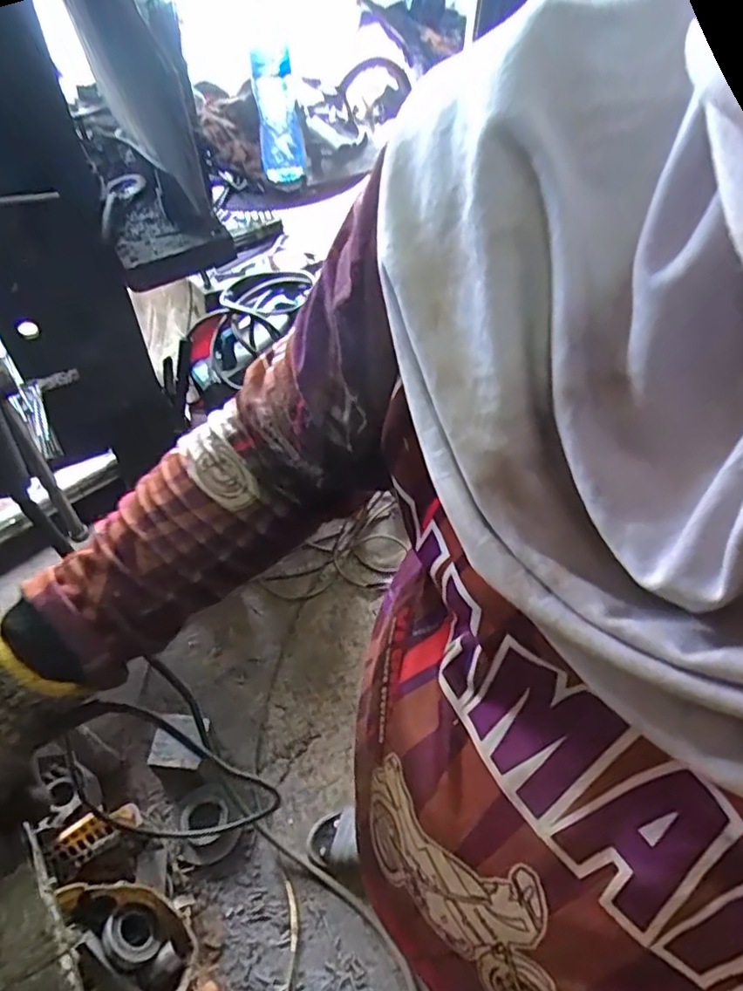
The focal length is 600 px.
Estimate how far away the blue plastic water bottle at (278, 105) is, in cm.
106.4
